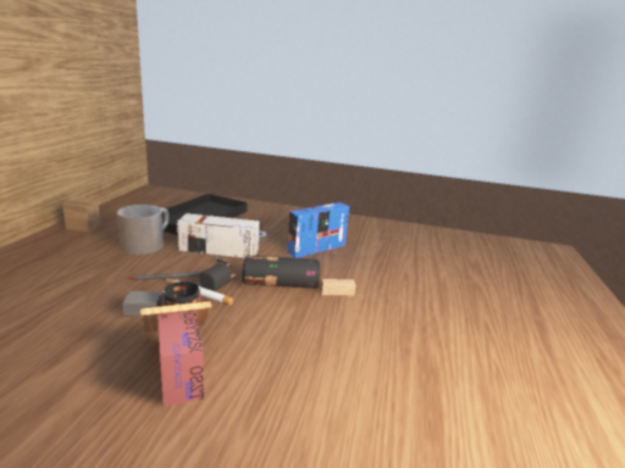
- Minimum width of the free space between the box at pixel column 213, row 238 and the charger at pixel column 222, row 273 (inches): 3.3
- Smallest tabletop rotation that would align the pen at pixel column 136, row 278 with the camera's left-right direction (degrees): 16
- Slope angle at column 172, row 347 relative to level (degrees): 1
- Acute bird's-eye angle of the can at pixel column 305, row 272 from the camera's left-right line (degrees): 1
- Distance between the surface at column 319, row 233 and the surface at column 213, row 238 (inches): 8.6
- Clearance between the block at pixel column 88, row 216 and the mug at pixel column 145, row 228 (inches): 4.1
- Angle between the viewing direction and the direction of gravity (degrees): 68
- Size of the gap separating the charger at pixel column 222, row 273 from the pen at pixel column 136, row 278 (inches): 0.7
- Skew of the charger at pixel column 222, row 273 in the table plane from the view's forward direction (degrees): 26
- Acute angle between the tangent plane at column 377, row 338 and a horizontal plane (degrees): 0
